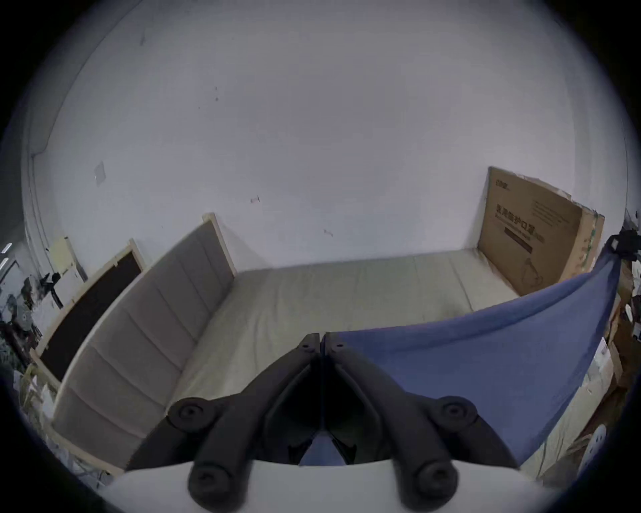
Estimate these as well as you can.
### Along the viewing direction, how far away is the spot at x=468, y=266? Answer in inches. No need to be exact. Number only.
31

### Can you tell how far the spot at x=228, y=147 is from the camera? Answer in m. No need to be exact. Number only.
0.72

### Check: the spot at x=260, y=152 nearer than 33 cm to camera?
no

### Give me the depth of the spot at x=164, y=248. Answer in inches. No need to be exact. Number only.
41

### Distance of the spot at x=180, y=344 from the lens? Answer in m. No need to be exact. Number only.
0.54

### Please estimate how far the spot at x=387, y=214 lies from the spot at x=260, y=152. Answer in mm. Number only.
666

